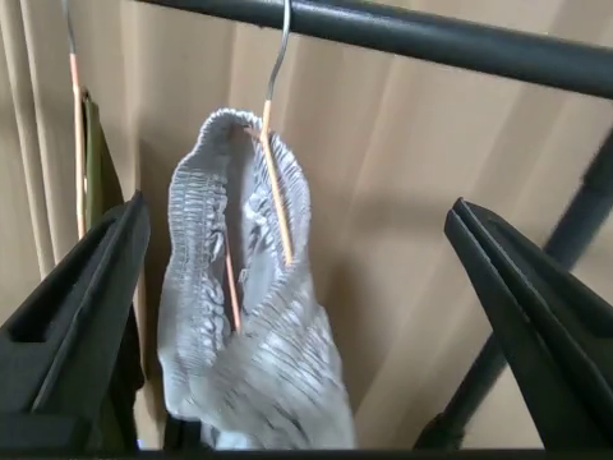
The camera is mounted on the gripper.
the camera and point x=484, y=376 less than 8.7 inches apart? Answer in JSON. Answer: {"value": false}
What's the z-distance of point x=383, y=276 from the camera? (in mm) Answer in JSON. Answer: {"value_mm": 547}
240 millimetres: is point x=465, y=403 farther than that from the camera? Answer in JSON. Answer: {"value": true}
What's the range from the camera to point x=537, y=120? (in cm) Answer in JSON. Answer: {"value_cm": 40.3}
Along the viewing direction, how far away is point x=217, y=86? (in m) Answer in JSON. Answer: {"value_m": 0.422}
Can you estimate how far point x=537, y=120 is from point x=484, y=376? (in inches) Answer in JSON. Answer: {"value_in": 9.5}
